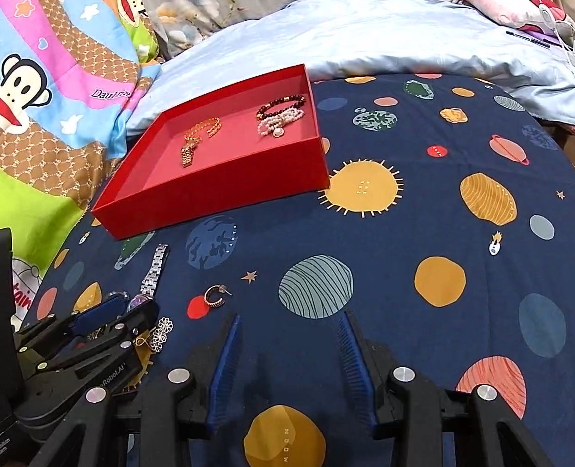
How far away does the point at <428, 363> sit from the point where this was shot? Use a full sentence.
The distance from the camera to the point at <428, 363> is 12.9 cm.
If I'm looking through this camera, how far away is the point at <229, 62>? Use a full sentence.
The distance from the camera to the point at <229, 62> is 55.0 cm.
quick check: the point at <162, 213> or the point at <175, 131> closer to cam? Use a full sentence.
Of the point at <162, 213> and the point at <175, 131>, the shallower in depth is the point at <162, 213>.
